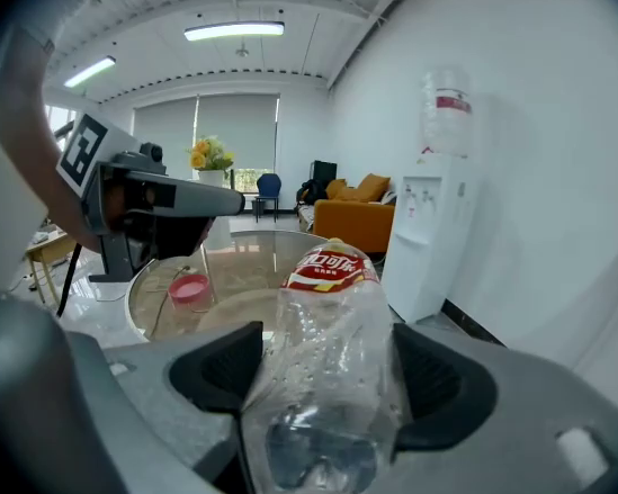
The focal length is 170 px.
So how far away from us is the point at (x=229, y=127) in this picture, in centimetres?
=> Roughly 293.9 cm.
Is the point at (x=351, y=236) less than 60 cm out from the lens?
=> no
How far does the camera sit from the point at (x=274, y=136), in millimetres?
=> 3176 mm.
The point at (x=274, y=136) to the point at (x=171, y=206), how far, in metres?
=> Looks like 3.867 m.
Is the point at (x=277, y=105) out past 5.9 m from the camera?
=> no
